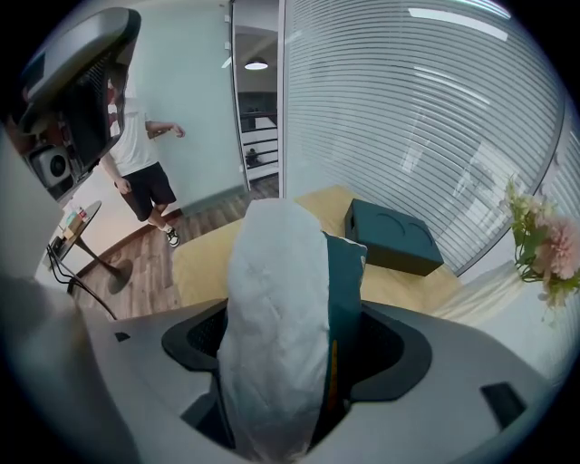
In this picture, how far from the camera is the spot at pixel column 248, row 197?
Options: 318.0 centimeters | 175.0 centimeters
175.0 centimeters

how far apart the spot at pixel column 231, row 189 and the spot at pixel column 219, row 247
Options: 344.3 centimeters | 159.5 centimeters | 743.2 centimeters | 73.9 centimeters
159.5 centimeters

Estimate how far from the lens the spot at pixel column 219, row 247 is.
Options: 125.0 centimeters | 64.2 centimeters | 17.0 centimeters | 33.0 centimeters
33.0 centimeters

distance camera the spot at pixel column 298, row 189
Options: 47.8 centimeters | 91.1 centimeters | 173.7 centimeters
91.1 centimeters

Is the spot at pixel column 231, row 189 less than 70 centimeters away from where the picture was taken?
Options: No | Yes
No

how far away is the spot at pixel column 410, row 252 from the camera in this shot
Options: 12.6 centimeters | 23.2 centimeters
23.2 centimeters

